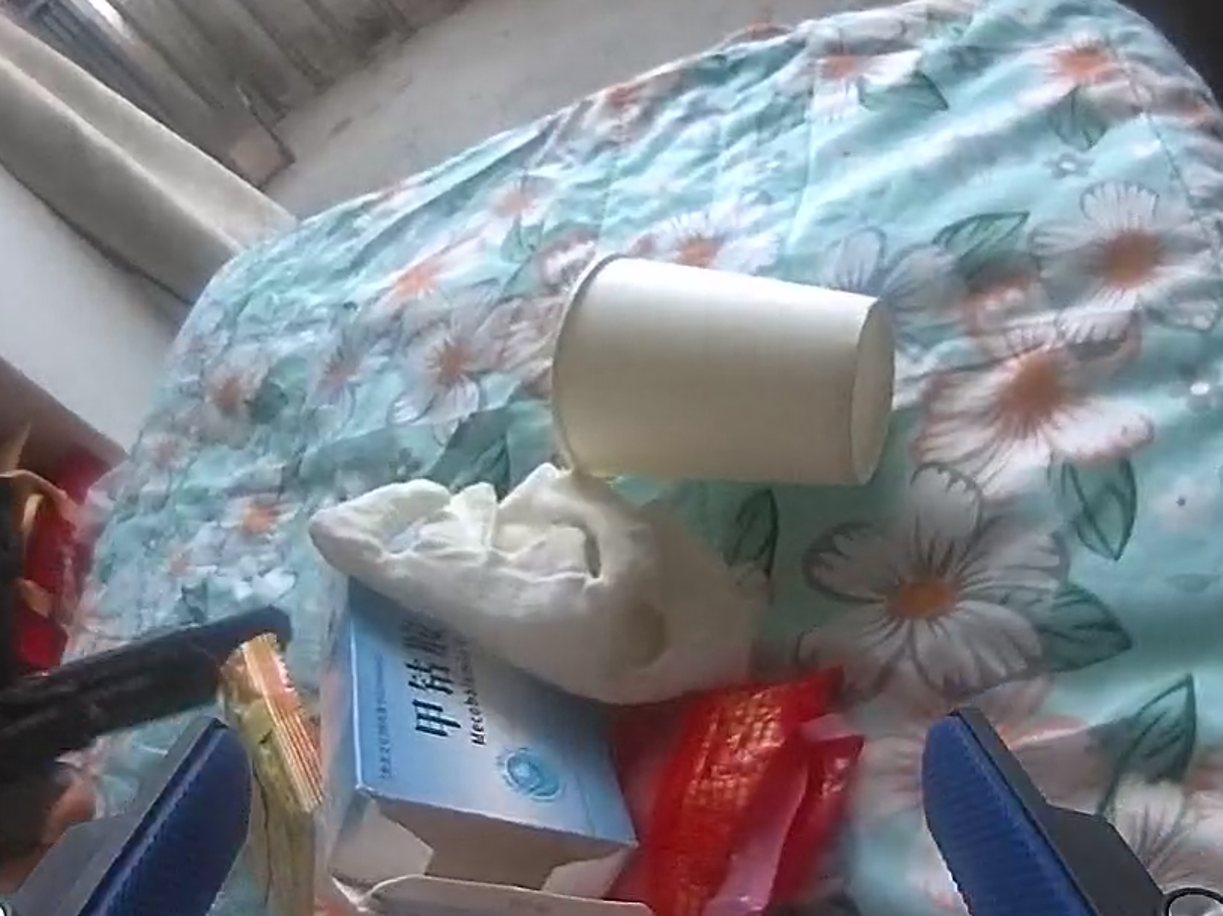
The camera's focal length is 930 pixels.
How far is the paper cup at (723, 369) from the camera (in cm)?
26.6
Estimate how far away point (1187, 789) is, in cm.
18.3
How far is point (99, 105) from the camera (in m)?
1.361
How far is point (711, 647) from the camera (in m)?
0.260
